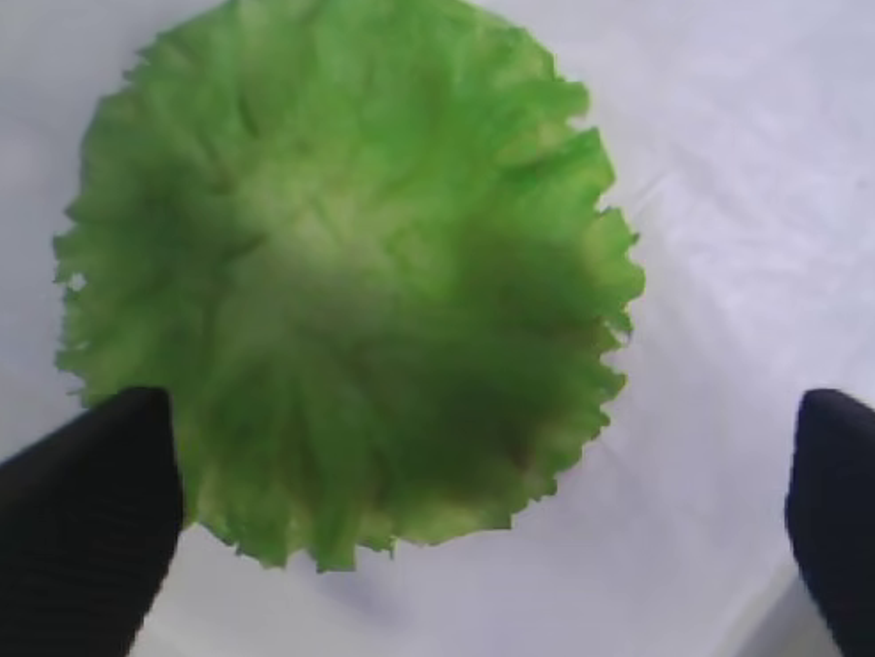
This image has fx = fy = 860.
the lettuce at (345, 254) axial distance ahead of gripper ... 2.3 inches.
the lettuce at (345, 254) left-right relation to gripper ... Left.
